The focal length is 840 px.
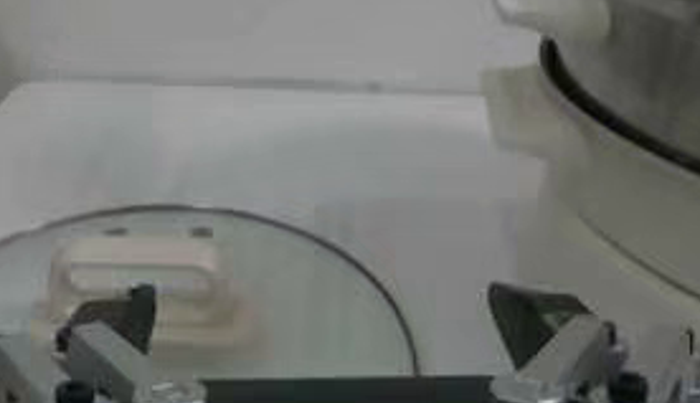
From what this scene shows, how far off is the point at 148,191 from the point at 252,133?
4.54 inches

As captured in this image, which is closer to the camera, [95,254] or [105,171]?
[95,254]

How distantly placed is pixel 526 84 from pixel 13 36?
0.504 metres

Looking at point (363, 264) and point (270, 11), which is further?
point (270, 11)

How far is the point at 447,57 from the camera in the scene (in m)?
0.731

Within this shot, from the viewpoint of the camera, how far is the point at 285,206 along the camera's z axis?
0.573 m

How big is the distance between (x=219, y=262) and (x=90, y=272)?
62mm

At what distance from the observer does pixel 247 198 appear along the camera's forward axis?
57.9 cm

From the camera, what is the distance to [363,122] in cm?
68.6

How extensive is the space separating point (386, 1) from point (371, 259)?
27.2 centimetres

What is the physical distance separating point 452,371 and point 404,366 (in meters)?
0.026

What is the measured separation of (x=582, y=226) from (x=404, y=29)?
365 millimetres

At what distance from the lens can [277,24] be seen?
0.713 m

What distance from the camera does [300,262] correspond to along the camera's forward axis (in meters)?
0.510

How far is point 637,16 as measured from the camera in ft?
1.069

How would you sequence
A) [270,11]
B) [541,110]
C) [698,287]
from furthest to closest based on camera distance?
1. [270,11]
2. [541,110]
3. [698,287]

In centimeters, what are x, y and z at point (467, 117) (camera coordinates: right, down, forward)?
(9.7, -7.1, 70.5)

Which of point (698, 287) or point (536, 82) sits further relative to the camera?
point (536, 82)

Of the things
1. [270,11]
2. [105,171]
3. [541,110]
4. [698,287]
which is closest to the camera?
[698,287]

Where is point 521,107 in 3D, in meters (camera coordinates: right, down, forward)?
(0.080, -0.045, 0.398)

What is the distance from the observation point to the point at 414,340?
461 mm

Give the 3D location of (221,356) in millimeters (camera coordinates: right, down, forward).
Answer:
(-67, 79, 438)

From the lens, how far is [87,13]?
0.707m
